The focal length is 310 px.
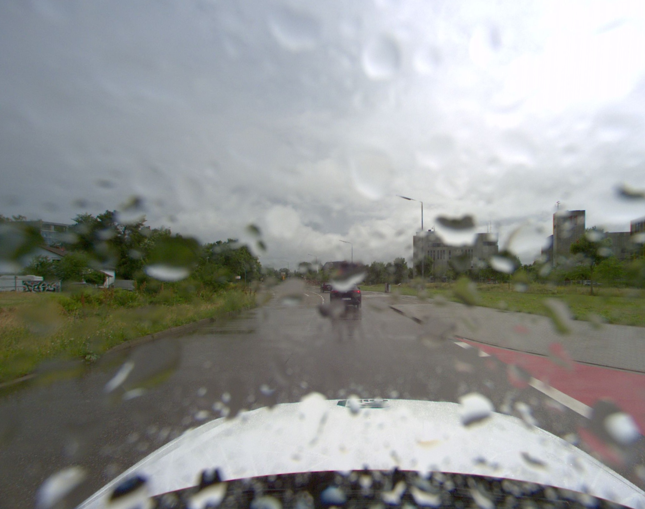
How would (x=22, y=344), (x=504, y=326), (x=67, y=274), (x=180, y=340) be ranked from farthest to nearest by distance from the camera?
(x=67, y=274), (x=180, y=340), (x=504, y=326), (x=22, y=344)

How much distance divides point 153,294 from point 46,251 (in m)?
53.7

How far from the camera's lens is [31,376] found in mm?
5767

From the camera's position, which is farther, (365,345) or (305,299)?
(305,299)

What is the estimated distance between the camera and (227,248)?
62050 millimetres

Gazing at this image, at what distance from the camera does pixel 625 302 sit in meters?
16.2

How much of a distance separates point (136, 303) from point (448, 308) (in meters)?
13.8

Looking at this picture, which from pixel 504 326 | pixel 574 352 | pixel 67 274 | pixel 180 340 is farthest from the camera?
pixel 67 274

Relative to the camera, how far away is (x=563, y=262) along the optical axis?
59246 mm

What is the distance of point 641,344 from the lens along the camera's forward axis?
5.78 m

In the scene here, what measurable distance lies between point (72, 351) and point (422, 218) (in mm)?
24978

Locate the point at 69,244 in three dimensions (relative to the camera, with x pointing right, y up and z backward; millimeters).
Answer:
(-63559, 2058, -88092)

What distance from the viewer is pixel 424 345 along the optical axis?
6977 millimetres

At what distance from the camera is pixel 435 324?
9726 mm

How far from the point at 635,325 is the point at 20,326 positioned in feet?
51.9

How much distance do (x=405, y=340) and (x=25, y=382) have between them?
7333 millimetres

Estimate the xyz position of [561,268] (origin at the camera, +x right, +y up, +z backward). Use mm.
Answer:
(50181, -2657, -59430)

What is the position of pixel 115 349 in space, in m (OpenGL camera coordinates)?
(-4.83, -2.25, -7.85)

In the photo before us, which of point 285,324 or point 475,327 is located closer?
point 475,327

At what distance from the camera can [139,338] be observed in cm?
879

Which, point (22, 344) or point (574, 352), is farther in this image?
point (22, 344)

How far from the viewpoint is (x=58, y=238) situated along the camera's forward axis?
285ft

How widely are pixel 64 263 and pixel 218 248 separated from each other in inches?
884
